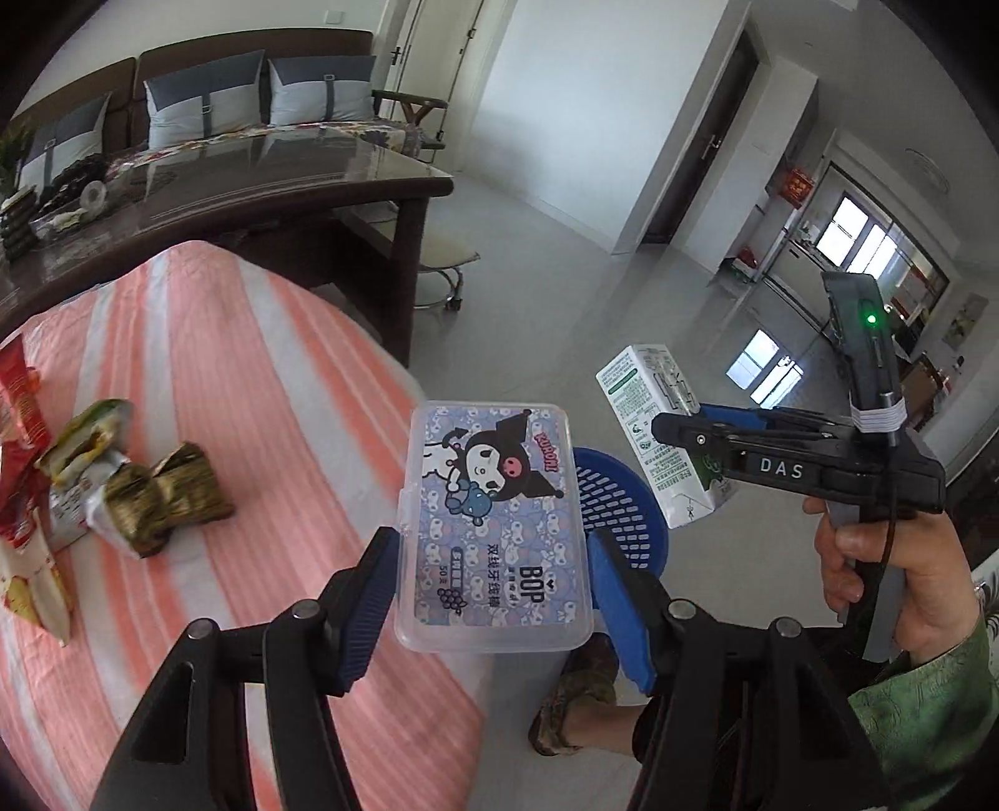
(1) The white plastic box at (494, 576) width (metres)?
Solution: I'd put it at 0.059 metres.
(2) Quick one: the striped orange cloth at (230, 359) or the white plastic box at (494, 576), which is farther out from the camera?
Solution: The striped orange cloth, I'd say.
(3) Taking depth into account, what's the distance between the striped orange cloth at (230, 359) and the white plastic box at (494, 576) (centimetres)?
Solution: Approximately 25.8 centimetres.
